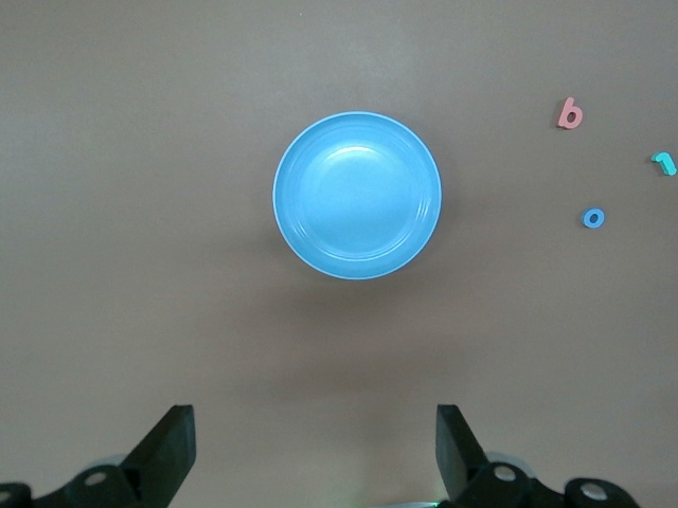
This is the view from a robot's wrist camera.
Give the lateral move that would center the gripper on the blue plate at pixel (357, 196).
0.03 meters right

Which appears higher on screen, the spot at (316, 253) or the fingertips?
the spot at (316, 253)

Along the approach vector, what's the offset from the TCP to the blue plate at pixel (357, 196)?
0.35 meters

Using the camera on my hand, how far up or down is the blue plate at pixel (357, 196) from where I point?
0.11 meters up

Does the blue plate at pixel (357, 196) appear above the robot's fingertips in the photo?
yes

